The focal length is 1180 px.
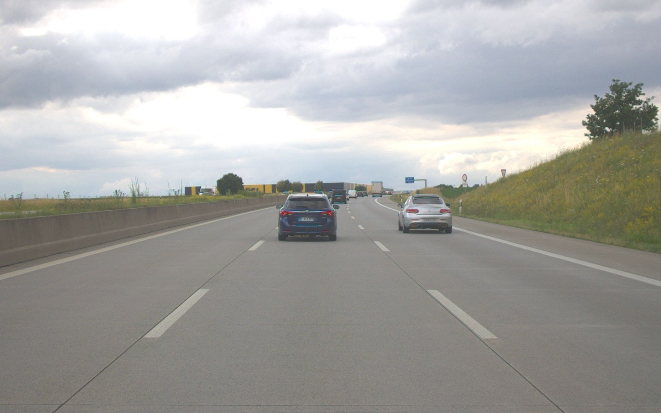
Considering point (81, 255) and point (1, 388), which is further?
point (81, 255)

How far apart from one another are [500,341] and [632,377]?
7.96ft

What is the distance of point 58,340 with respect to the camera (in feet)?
39.3

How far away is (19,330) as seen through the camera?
12.7m

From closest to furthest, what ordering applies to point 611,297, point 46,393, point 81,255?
1. point 46,393
2. point 611,297
3. point 81,255

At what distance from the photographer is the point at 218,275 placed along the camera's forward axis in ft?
69.2

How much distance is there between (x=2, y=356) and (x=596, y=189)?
52.5 meters

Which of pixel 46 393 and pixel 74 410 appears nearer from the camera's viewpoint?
pixel 74 410

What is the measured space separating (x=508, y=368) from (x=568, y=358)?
0.94m

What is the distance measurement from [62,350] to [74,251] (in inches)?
693

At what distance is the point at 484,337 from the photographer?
40.5 feet

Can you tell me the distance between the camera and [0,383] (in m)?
9.28

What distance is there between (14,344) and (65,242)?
16.5 m

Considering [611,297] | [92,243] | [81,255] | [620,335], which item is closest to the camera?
[620,335]

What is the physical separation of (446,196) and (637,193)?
14.4 metres

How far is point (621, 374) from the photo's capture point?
990cm

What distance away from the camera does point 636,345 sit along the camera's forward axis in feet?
38.8

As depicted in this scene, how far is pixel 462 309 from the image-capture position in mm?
15326

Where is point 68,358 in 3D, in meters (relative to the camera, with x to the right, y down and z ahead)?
(-2.35, 1.40, 10.70)

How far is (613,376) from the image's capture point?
9932 millimetres

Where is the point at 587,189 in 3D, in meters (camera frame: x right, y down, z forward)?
(14.35, -0.68, 65.19)

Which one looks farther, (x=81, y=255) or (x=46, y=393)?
(x=81, y=255)

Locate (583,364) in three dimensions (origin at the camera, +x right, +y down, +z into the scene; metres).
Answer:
(2.26, 1.43, 10.45)
